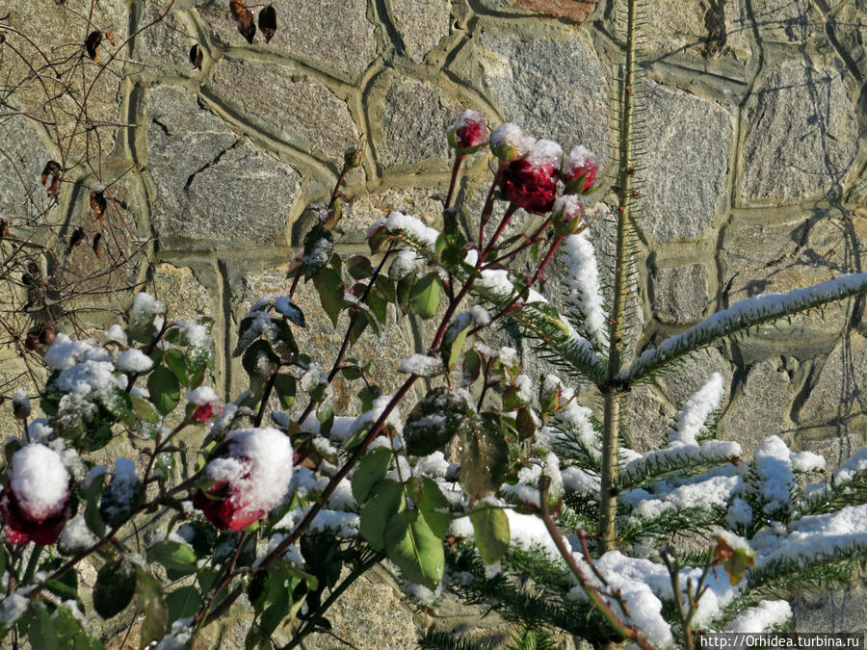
Of the point at (104, 265) and the green leaf at (483, 455), the one with the larger depth is the point at (104, 265).
Of the grey stone block at (681, 162) and the rose bud at (247, 478), the one with the larger depth is the grey stone block.
A straight line from the rose bud at (247, 478) to the green leaf at (483, 455) would be 0.19 m long.
